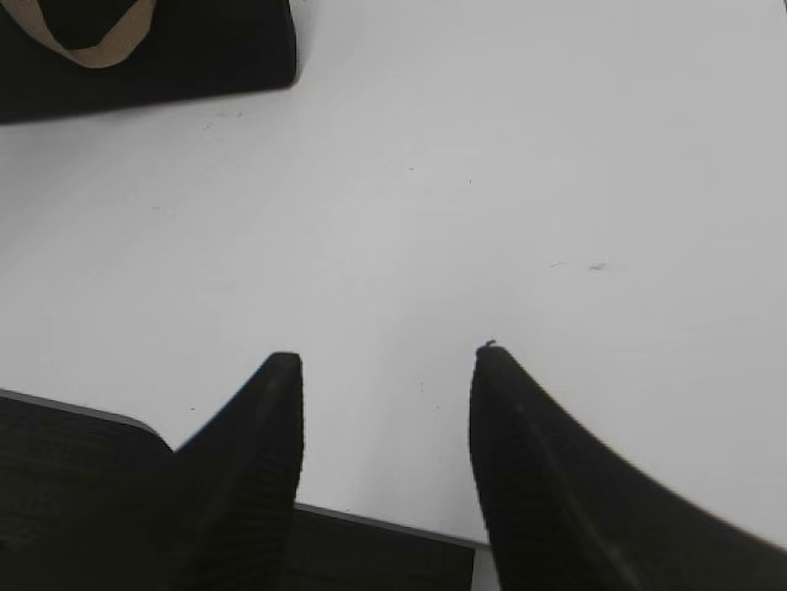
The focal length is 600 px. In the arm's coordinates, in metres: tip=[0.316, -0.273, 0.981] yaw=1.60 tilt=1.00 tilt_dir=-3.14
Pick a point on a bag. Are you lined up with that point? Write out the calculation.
Bag: at (161, 56)
Going straight down, the gripper lands at: (367, 566)
Gap right in the picture ≈ -0.150 m
Gap up in the picture ≈ 0.325 m
Picture right, in the arm's axes = (cos(yaw), sin(yaw)) = (cos(1.60), sin(1.60)) = (-0.029, 1.000)
Picture up, in the arm's axes = (-sin(yaw), cos(yaw)) = (-1.000, -0.029)
Move = gap right × picture right + gap up × picture up = -0.150 × (-0.029, 1.000) + 0.325 × (-1.000, -0.029) = (-0.321, -0.159) m
Target = tip + move = (0.316, -0.273) + (-0.321, -0.159) = (-0.005, -0.432) m
Distance to move = √((-0.321)² + (-0.159)²) = 0.358 m
Lined up (within 0.02 m)? 0.358 ≥ 0.02, so no
